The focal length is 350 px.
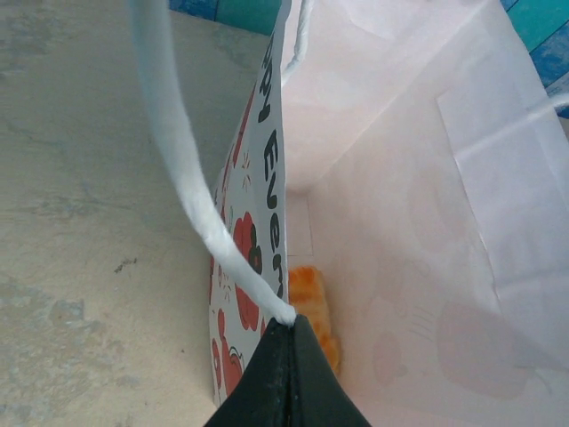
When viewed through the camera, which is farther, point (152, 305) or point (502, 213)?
point (152, 305)

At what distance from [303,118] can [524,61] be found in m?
0.13

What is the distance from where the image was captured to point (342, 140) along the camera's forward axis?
0.28 meters

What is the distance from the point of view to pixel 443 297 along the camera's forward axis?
0.643 ft

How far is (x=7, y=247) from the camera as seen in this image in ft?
0.98

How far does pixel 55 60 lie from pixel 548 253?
46.3cm

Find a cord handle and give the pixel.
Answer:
(178,150)

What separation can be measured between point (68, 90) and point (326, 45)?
0.31m

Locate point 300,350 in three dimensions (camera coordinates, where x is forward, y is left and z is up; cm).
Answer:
(7.2, -0.3, -2.8)

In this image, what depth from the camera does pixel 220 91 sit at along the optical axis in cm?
42.5

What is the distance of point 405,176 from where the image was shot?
223 millimetres

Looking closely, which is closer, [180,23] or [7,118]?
[7,118]

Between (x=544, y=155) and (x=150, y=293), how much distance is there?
0.31 metres

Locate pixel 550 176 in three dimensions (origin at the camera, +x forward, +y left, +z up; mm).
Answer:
(149, -115, 16)

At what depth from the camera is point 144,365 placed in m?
0.30

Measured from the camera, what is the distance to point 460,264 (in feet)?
0.61

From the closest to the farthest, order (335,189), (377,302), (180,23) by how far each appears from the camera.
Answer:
1. (377,302)
2. (335,189)
3. (180,23)

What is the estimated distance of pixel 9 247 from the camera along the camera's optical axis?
298mm
